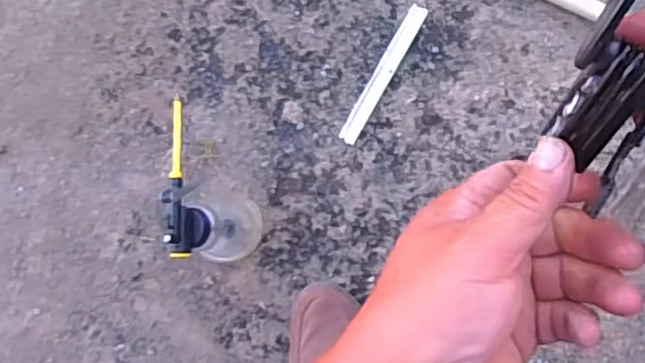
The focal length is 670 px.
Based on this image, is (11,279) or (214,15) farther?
(11,279)

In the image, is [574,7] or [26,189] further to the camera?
[26,189]

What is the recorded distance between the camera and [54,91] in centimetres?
85.1

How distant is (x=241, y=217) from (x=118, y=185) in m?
0.180

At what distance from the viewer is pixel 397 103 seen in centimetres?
75.5

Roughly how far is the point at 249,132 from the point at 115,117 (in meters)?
0.182

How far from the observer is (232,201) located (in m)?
0.806

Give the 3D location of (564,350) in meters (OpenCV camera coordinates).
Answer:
(0.253, 0.176, 0.704)

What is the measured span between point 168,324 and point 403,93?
16.09 inches

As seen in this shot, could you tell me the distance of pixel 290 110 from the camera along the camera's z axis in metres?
0.790

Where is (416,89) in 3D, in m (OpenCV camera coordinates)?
(0.107, -0.105, 0.750)

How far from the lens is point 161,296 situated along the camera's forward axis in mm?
849

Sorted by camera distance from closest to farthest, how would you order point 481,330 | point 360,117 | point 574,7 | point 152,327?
point 481,330 < point 574,7 < point 360,117 < point 152,327

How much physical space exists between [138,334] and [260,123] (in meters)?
0.312

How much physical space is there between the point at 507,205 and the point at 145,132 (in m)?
0.643

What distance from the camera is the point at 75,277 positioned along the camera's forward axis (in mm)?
879

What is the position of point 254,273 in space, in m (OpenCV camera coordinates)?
(-0.081, 0.109, 0.807)

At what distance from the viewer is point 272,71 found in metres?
0.794

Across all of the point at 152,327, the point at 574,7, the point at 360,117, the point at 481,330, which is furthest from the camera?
the point at 152,327

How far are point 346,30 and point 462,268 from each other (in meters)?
0.544

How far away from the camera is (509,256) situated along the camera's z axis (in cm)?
27.2

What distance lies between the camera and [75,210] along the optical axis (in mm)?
874

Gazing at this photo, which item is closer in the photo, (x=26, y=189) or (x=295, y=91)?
(x=295, y=91)
